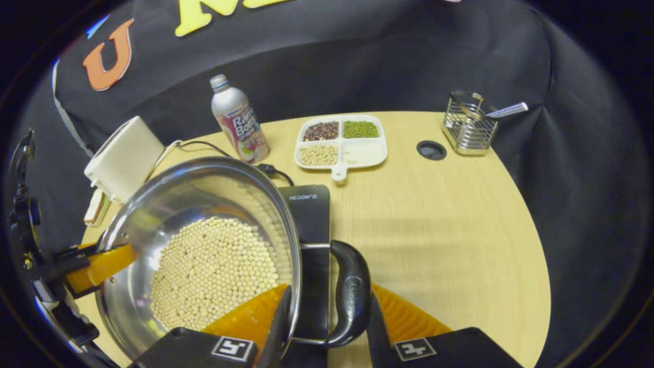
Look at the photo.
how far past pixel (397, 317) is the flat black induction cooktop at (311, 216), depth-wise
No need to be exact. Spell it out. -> six inches
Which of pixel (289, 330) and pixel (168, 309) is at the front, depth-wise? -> pixel (289, 330)
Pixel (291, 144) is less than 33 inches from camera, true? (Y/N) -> Y
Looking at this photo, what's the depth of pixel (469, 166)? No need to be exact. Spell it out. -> twelve inches
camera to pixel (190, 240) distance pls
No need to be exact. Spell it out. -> eight inches
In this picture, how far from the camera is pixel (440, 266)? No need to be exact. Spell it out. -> eight inches
